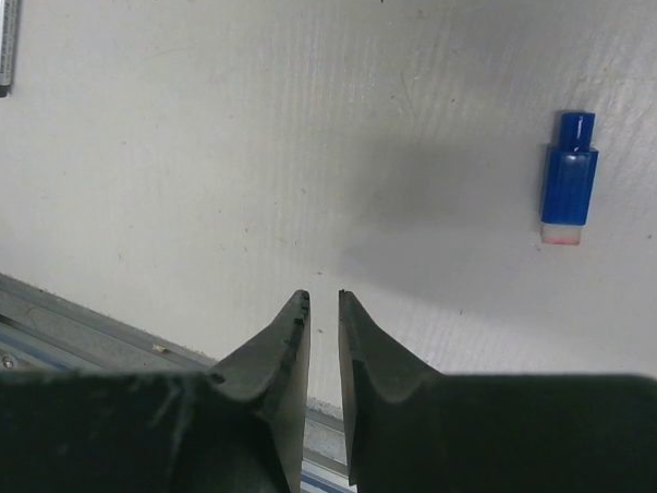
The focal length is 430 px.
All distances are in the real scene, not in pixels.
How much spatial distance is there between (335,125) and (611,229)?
0.331ft

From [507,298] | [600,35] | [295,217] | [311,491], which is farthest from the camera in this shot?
[311,491]

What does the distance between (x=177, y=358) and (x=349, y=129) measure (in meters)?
0.164

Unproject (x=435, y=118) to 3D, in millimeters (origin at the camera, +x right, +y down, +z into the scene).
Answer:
(37, -44, 146)

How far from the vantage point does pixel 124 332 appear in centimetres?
24.9

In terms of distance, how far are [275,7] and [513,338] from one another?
152 millimetres

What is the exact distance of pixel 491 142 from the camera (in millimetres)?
142

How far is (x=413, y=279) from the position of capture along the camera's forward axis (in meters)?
0.169

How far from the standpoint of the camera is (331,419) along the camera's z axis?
212 mm

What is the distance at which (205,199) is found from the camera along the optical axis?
19.3 cm

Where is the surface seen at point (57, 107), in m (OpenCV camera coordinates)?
(-0.133, -0.068, 0.206)

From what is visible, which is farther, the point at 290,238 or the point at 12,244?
the point at 12,244

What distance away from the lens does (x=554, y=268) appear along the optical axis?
14.8cm

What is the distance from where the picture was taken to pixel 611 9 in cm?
11.9

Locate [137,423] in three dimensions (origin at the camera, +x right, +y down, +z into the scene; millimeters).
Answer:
(-14, 13, 32)

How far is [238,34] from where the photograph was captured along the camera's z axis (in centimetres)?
16.1

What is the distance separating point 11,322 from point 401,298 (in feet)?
0.921

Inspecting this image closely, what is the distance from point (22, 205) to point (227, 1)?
0.175 meters

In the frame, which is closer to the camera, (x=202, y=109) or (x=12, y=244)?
(x=202, y=109)

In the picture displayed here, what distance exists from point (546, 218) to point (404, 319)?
6.9 cm

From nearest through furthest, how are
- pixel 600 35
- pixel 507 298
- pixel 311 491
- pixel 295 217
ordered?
pixel 600 35
pixel 507 298
pixel 295 217
pixel 311 491

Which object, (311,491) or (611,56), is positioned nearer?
(611,56)

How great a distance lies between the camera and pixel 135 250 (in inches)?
8.66
